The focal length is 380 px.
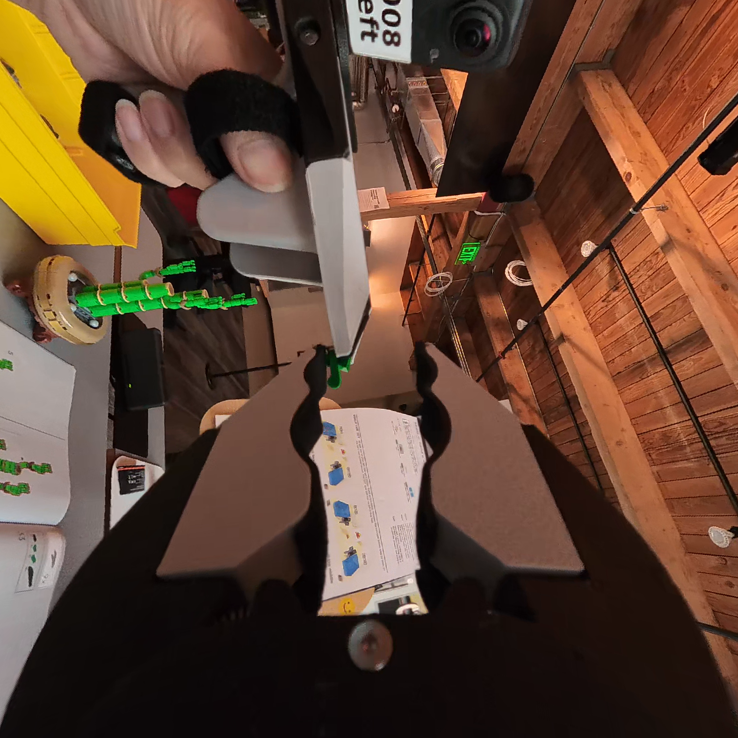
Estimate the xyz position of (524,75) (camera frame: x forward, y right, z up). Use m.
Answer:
(2.829, 1.146, 2.129)

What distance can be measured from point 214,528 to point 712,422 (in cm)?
328.9

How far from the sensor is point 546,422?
4304 millimetres

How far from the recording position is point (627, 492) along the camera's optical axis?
2.854m

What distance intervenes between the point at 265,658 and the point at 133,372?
67.0 cm

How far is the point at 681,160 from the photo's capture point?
1933mm

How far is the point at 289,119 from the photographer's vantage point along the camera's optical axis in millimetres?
133

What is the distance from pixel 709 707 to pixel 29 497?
1.670 feet

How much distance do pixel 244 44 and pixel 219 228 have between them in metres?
0.067

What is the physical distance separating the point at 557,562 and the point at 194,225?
13.379 ft

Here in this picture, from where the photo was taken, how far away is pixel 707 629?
213.6 centimetres

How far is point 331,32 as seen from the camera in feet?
0.400

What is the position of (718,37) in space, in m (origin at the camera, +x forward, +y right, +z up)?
(2.130, 1.942, 1.827)

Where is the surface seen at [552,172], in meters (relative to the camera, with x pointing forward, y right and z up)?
(3.639, 1.750, 1.851)

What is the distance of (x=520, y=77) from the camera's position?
2.833 metres

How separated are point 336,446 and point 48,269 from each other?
43.0cm

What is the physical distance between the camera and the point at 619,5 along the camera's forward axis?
2529 millimetres

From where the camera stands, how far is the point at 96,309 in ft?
1.513
